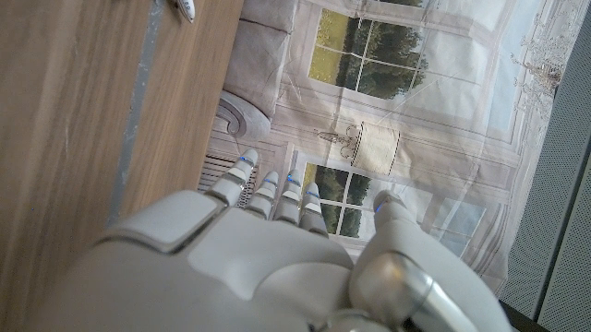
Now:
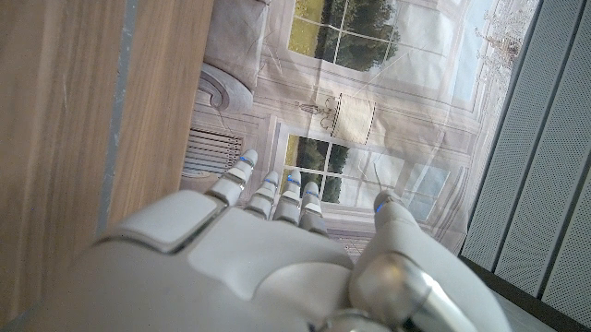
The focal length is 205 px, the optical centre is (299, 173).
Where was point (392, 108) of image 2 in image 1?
[419, 137]
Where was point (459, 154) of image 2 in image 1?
[496, 189]
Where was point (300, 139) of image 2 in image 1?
[318, 168]
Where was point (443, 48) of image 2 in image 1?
[476, 76]
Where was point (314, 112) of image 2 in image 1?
[334, 140]
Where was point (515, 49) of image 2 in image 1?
[557, 76]
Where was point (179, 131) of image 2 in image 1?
[194, 159]
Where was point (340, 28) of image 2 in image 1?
[363, 55]
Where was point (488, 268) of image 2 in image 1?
[530, 316]
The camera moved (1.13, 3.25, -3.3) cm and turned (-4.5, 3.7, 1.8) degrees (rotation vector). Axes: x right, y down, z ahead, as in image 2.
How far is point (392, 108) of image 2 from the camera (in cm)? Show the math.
Same point in image 1: (419, 137)
Lens distortion: small
Without the rotation = (419, 137) rotated by (4.5, -3.7, -1.8) degrees = (402, 118)
Parallax in x = 402 - 392 = 10 px
Pixels from centre = 402 - 299 = 103 px
Depth = (focal length * move right - pixels from centre * move ahead) / parallax = (205 * 1.13 - 103 * (-3.3)) / 10 = (231.65 - (-339.9)) / 10 = 571.55 / 10 = 57.2 cm
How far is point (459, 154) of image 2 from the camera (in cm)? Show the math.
Same point in image 1: (496, 189)
Lens distortion: small
Without the rotation = (496, 189) rotated by (4.5, -3.7, -1.8) degrees = (472, 167)
Parallax in x = 472 - 459 = 13 px
Pixels from centre = 472 - 299 = 173 px
Depth = (focal length * move right - pixels from centre * move ahead) / parallax = (205 * 1.13 - 173 * (-3.3)) / 13 = (231.65 - (-570.9)) / 13 = 802.55 / 13 = 61.7 cm
